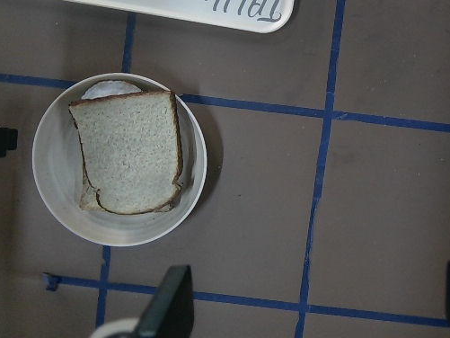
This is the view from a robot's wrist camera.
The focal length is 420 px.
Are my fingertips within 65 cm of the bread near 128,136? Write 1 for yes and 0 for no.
1
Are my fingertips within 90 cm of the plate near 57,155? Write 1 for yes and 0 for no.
1
